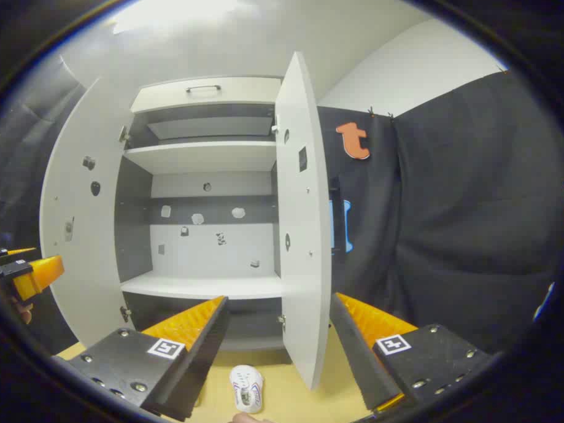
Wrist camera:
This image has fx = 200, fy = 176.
Input: How far is point (189, 78) to point (284, 335)? Answer in metres. Just the number.
Output: 0.983
Input: At which pixel can you see the open white shoe cabinet, and how far away, in metres?
Output: (202, 285), 0.522 m
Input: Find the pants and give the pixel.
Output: Not in view
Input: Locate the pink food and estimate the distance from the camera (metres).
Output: Not found
